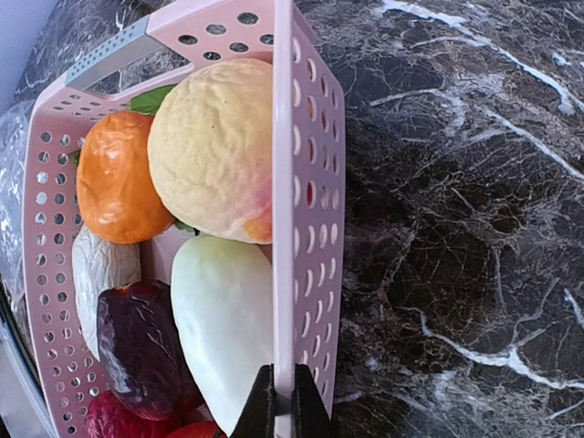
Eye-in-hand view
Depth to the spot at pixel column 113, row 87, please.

291 mm

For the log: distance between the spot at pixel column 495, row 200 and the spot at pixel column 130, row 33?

204 mm

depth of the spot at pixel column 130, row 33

121 mm

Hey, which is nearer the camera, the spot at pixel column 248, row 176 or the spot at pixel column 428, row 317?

the spot at pixel column 248, row 176

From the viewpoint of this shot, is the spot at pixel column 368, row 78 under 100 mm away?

no

